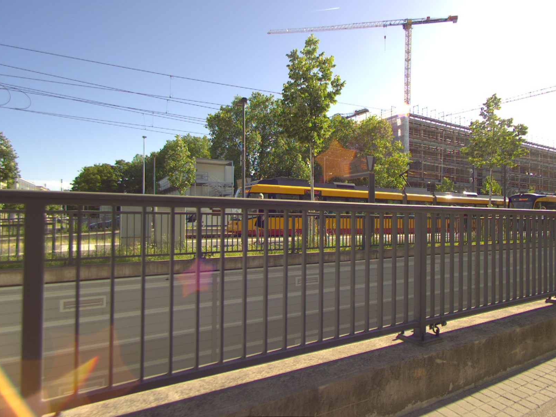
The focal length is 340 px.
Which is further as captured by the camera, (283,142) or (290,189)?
(283,142)

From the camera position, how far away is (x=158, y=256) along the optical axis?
24.2ft

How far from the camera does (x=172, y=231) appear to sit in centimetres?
975

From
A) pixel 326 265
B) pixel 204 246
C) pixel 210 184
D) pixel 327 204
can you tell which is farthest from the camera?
pixel 210 184

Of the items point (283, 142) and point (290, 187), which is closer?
point (290, 187)

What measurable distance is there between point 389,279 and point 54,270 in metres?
8.59

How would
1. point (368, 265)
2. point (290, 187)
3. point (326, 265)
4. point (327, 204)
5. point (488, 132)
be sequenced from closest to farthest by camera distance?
1. point (327, 204)
2. point (326, 265)
3. point (368, 265)
4. point (488, 132)
5. point (290, 187)

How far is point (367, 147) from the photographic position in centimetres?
5766

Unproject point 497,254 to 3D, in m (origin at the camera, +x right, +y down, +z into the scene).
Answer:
(2.10, 0.42, 3.24)

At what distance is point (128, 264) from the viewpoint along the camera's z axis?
268 inches

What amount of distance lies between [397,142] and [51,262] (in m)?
64.5

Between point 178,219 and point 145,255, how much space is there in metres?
2.02

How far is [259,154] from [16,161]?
3909 centimetres

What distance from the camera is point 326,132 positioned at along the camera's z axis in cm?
1120

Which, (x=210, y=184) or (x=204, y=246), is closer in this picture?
(x=204, y=246)

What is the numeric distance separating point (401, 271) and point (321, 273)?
3.08m

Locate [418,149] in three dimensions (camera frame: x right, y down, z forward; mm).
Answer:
(28367, -11354, 68691)

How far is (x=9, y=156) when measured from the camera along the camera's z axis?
62.4ft

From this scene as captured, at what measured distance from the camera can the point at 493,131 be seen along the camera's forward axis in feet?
51.3

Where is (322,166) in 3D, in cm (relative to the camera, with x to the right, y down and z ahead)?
(678, -610, 5171)

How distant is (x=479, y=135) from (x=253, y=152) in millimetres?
46986

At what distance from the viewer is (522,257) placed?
11.4 ft

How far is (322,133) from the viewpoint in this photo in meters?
11.1
